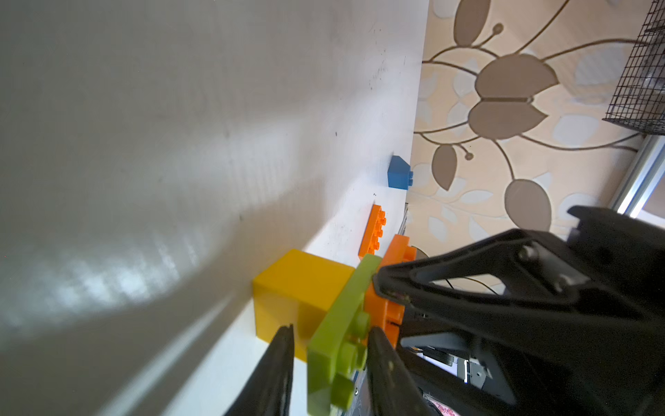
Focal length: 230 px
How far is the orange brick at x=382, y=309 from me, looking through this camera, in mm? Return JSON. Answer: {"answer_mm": 95}
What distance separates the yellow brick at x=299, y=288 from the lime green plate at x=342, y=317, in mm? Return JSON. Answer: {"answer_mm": 24}
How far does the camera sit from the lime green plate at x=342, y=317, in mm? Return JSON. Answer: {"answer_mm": 83}
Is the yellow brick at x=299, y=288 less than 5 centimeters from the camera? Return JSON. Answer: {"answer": false}
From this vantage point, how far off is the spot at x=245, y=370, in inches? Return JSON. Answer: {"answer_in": 4.3}
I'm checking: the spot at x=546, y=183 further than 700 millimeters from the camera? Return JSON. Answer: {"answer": false}
